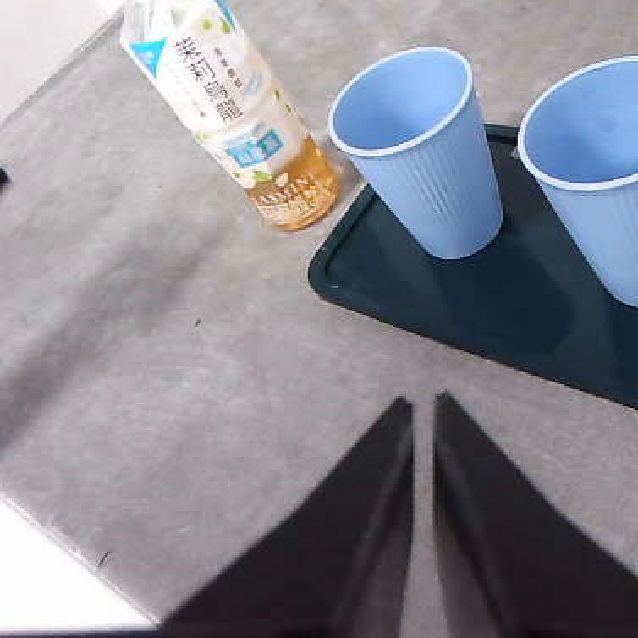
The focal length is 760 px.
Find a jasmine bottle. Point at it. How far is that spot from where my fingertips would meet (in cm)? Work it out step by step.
Where the fingertips would meet: at (425, 421), depth ≈ 12.3 cm
Jasmine bottle: at (222, 88), depth ≈ 45.5 cm
Ahead = object depth − fingertip depth = 45.5 − 12.3 = 33.2 cm
Right of the fingertips ≈ -11.8 cm
Down from the fingertips ≈ -11.9 cm
Total distance = √(ahead² + right² + down²) = √(33.2² + (-11.8)² + (-11.9)²) = 37.2 cm
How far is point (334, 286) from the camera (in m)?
0.487
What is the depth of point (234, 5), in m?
0.811
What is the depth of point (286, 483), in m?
0.413
